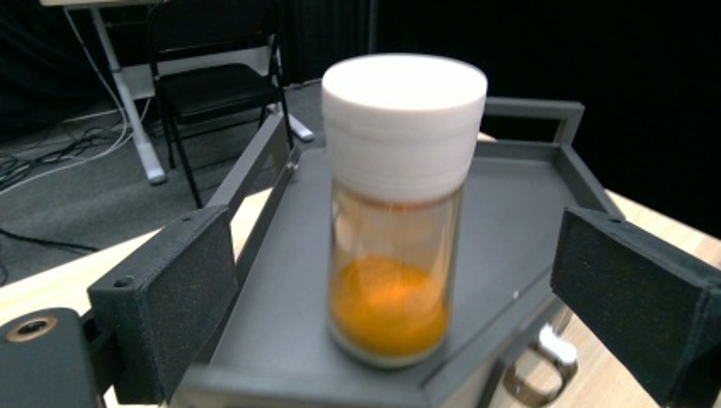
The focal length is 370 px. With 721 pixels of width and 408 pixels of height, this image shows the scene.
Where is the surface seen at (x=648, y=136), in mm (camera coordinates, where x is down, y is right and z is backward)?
(-116, 495, -629)

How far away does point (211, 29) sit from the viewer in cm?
140.5

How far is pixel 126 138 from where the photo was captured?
227.0 cm

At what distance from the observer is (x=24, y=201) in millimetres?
1731

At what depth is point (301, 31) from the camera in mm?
2757

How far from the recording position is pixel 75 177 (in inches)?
74.87

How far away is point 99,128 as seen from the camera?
2325 mm

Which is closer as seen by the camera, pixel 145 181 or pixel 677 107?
pixel 677 107

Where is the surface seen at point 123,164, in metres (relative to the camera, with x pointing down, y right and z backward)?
(-0.224, -1.314, -2.029)

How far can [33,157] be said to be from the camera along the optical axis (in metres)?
2.031

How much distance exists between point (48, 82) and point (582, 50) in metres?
2.567

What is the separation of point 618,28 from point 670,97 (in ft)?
0.469

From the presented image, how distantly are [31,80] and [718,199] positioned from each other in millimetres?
2786

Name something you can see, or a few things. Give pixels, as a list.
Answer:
- cap (405,119)

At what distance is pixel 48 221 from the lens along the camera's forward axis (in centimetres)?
162.0

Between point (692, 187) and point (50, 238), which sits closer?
point (692, 187)

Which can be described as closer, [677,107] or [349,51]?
[677,107]

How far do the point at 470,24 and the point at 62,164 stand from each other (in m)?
2.229
